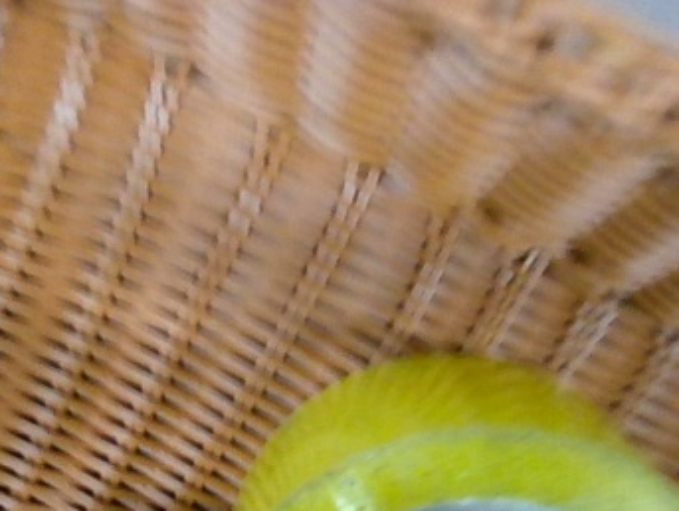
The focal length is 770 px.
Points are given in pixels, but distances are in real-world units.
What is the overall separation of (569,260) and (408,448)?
67mm

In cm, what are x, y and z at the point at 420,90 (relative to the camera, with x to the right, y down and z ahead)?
(1.5, -3.1, 14.8)

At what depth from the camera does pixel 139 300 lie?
18.6 centimetres

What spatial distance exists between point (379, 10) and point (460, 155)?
0.040 m

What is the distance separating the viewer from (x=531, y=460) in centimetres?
14.1

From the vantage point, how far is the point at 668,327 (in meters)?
0.189

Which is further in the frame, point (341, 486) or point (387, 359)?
point (387, 359)

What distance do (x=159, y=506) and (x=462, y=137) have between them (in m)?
0.121

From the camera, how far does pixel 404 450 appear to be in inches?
5.59

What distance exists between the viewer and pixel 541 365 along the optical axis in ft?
0.624

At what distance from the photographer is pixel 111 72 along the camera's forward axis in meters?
0.179

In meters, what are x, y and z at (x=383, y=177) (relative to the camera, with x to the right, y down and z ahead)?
(0.010, -0.018, 0.185)

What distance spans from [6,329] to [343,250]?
8.5 centimetres

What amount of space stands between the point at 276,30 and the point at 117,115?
49 millimetres

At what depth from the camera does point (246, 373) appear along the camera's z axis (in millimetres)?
189

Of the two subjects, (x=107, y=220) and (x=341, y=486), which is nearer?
(x=341, y=486)

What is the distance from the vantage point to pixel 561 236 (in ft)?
0.574

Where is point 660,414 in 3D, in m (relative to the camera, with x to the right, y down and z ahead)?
(0.082, 0.041, 0.193)

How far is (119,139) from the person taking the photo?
181 millimetres

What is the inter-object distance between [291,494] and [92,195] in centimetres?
8.6
